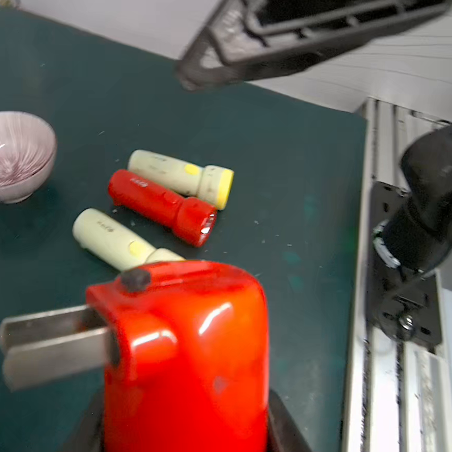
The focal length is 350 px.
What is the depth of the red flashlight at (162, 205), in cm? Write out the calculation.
Real size ≈ 12.4 cm
Opposite edges: (110, 179), (210, 229)
Apparent size = √((210 − 110)² + (229 − 179)²) = 112 px
Distance from the camera = focal length × real size ÷ apparent size = 350 × 12.4 ÷ 112 = 38.8 cm
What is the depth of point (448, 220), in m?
0.303
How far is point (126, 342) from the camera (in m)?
0.061
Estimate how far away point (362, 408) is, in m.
0.302
